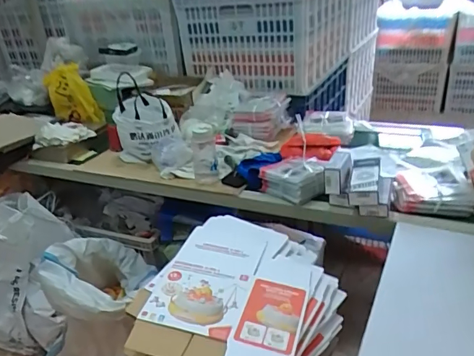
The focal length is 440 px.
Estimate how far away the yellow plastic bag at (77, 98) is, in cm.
163.4
